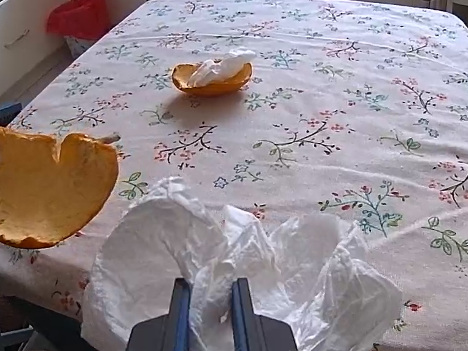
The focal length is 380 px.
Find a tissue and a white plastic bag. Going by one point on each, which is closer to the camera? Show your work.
Tissue: at (223, 69), depth ≈ 30.5 cm
White plastic bag: at (309, 271), depth ≈ 13.5 cm
Depths: 13.5 < 30.5
Closer: white plastic bag
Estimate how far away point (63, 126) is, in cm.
32.7
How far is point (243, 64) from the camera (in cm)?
31.4
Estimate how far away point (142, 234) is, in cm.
13.8
